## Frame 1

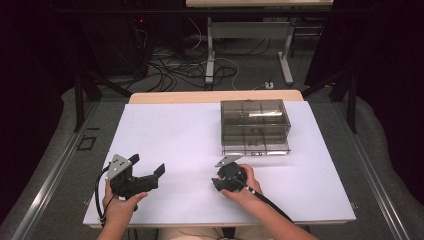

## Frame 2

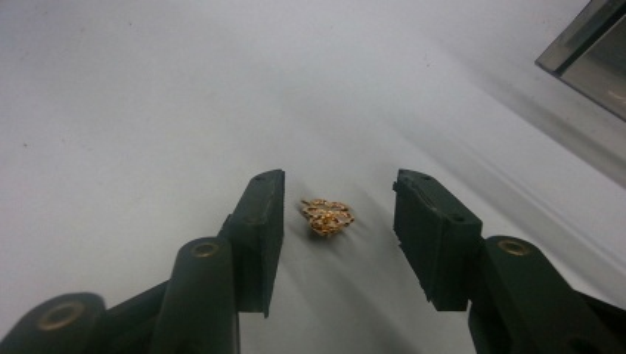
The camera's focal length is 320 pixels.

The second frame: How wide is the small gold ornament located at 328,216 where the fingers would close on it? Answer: Approximately 1.6 cm.
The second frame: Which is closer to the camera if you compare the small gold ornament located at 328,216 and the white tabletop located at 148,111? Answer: The small gold ornament.
